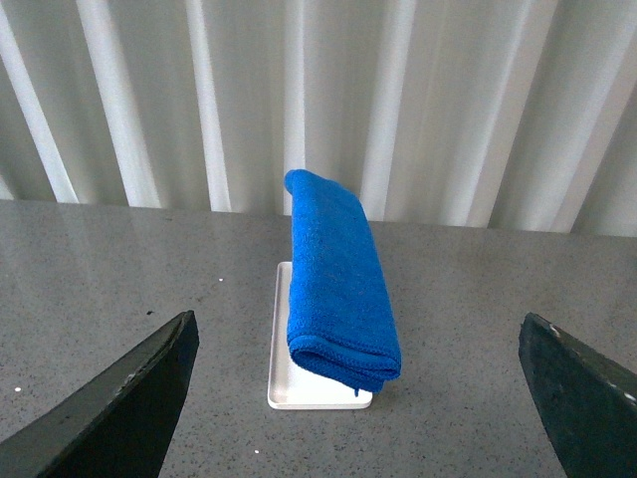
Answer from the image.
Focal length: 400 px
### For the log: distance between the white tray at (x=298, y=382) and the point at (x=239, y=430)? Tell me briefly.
approx 7.7 centimetres

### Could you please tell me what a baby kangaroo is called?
A joey.

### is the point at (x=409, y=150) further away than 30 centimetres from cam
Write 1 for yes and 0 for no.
1

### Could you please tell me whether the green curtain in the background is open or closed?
The curtain is pale grey, and looks closed.

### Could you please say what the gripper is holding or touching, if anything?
Nothing; its jaws are open.

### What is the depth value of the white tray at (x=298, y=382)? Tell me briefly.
41.9 centimetres, roughly.

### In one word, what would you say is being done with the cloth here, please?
Folding

